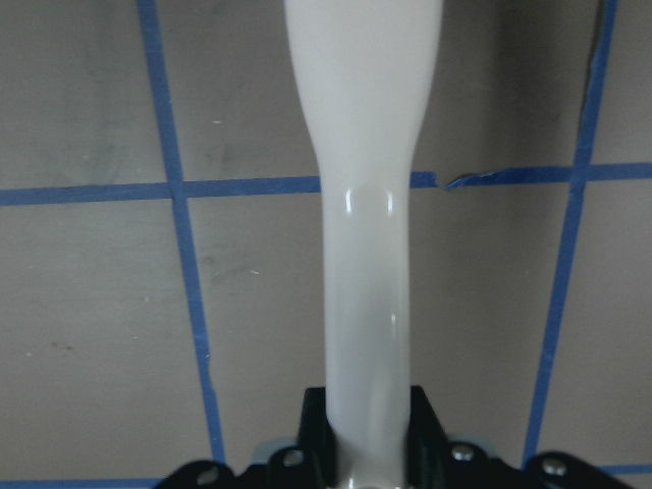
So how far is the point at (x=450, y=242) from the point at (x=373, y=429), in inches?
~7.5 in.

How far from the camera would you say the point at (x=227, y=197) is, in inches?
~11.4 in.

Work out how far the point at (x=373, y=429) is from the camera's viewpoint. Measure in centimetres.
~12.1 cm.

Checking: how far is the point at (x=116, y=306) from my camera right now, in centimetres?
~31.8 cm.

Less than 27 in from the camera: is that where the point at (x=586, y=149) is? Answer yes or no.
Yes.

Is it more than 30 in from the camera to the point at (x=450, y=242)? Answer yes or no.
No.

